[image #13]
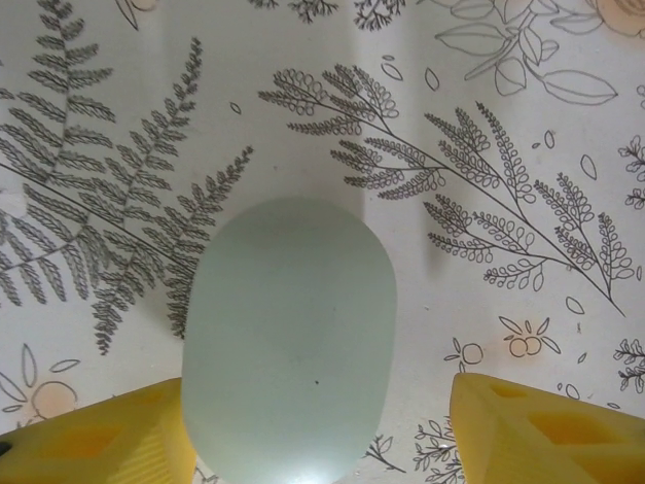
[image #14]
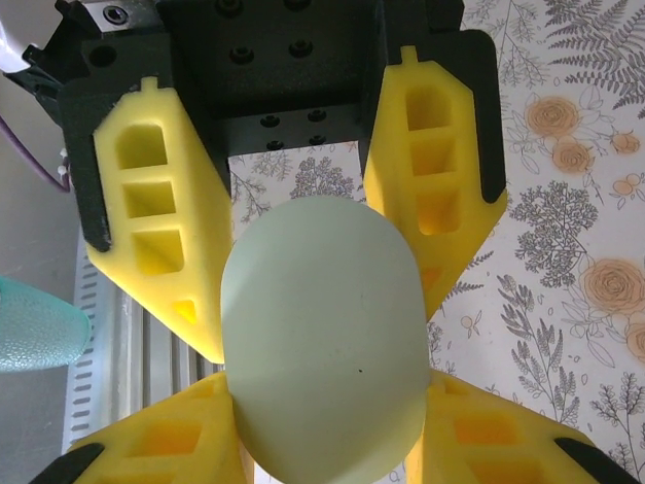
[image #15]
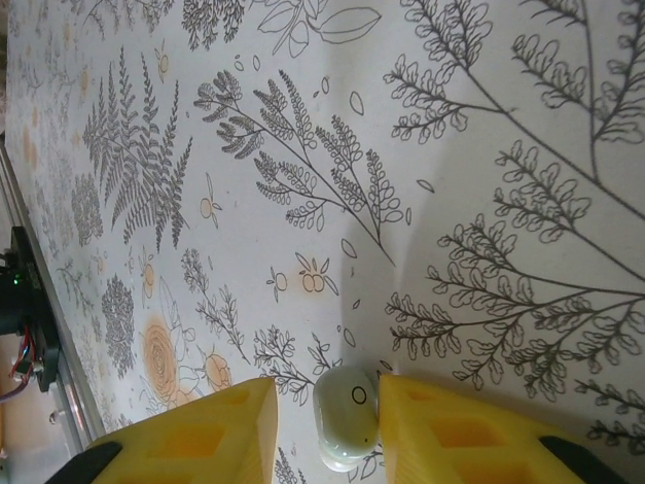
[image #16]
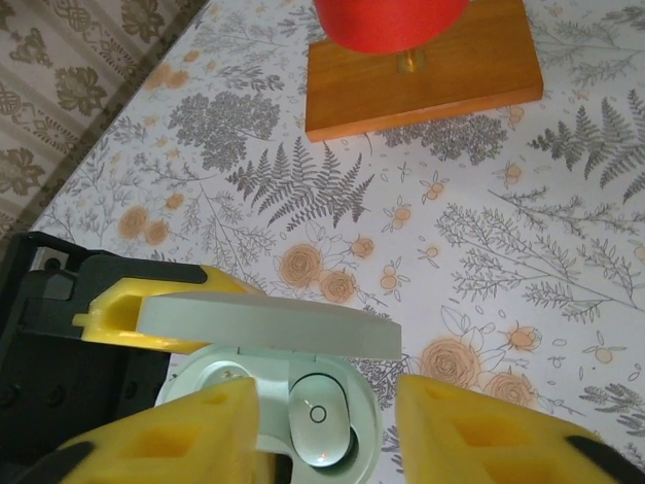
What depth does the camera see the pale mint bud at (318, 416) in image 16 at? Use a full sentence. The depth of the pale mint bud at (318, 416) in image 16 is 9.7 cm.
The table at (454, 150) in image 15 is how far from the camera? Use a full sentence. The distance from the camera to the table at (454, 150) in image 15 comes out to 8.4 cm.
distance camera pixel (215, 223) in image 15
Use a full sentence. Pixel (215, 223) in image 15 lies at roughly 15.3 cm from the camera.
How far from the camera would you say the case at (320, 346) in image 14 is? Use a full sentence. The case at (320, 346) in image 14 is at a depth of 7.5 cm.
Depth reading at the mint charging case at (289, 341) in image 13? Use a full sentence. The mint charging case at (289, 341) in image 13 has a depth from the camera of 7.9 cm.
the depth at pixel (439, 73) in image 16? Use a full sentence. The distance from the camera to pixel (439, 73) in image 16 is 36.8 cm.
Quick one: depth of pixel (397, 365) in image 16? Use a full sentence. Judging by eye, pixel (397, 365) in image 16 is 29.9 cm from the camera.
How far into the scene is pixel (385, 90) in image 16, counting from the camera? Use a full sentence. The distance between the lens and pixel (385, 90) in image 16 is 38.1 cm.
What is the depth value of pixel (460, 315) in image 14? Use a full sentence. Seen from the camera, pixel (460, 315) in image 14 lies at a depth of 30.1 cm.
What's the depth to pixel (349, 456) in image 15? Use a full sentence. Measured from the camera, pixel (349, 456) in image 15 is 9.5 cm away.
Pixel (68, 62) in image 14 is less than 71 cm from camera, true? Yes.
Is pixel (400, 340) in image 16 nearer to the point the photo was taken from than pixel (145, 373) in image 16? Yes.
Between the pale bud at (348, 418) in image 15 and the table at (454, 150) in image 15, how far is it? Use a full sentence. The table at (454, 150) in image 15 and the pale bud at (348, 418) in image 15 are 6.6 cm apart.
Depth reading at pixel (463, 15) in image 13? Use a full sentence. Measured from the camera, pixel (463, 15) in image 13 is 10.0 cm away.
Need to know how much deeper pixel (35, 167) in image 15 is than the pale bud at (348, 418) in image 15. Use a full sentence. Subtracting the depth of the pale bud at (348, 418) in image 15 from that of pixel (35, 167) in image 15 gives 30.2 cm.
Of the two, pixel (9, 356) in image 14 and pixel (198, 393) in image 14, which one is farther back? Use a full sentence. Between pixel (198, 393) in image 14 and pixel (9, 356) in image 14, the one that lies farther from the camera is pixel (9, 356) in image 14.
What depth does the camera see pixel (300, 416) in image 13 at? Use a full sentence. The distance from the camera to pixel (300, 416) in image 13 is 7.9 cm.
